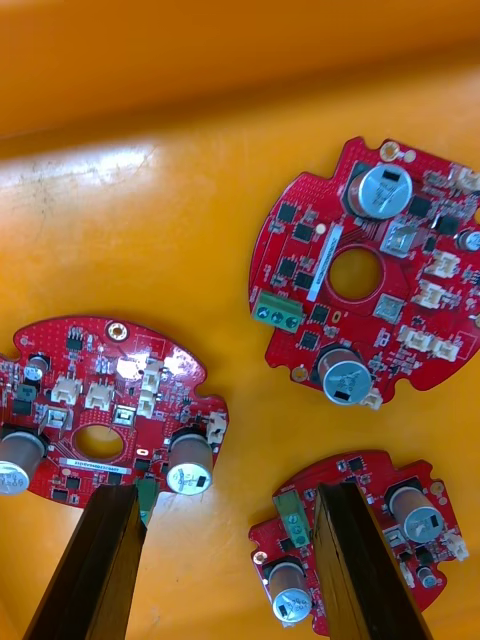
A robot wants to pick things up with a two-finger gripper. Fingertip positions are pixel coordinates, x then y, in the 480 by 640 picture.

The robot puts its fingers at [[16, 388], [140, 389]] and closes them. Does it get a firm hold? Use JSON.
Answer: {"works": false, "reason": "blocked"}

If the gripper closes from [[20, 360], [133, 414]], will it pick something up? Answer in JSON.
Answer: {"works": false, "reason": "blocked"}

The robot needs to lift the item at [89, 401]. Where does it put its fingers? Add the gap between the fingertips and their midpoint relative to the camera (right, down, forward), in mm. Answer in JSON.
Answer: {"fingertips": [[81, 421], [88, 355]], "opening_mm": 28, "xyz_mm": [-51, 28, 136]}

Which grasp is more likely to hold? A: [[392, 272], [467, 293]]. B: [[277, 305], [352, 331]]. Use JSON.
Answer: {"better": "A", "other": "misses"}

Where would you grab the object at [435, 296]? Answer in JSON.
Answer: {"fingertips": [[392, 267], [470, 291]]}

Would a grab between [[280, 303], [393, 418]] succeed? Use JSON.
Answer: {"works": false, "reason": "blocked"}

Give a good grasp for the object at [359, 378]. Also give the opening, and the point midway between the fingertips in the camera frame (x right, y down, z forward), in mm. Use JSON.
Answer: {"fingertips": [[291, 391], [388, 343]], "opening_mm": 39, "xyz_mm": [40, 21, 143]}

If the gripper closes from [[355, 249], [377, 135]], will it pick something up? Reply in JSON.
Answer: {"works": true}

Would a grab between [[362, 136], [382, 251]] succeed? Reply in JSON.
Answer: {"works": true}

